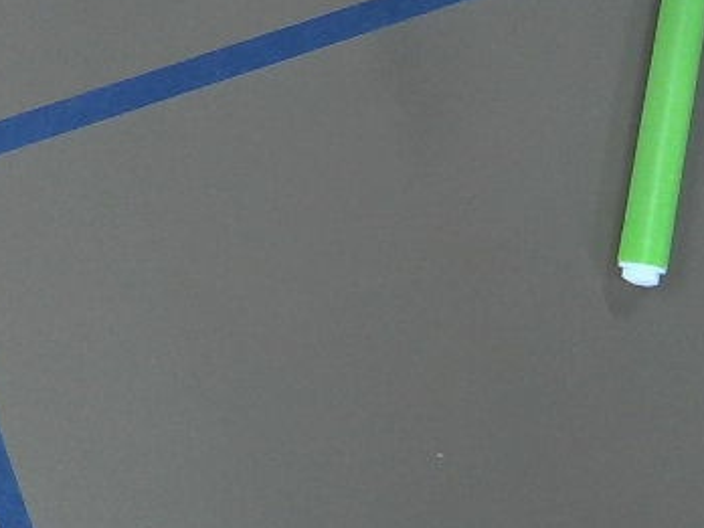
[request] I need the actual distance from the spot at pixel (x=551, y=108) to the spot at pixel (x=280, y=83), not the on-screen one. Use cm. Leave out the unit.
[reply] 9.1
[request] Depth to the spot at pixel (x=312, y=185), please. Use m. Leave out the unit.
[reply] 0.303
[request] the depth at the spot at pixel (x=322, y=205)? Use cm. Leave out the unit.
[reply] 30.4
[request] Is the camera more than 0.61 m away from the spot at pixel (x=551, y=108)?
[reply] No.
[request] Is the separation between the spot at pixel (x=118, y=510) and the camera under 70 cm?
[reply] Yes.
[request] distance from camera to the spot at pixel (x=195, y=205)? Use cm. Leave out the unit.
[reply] 29.9
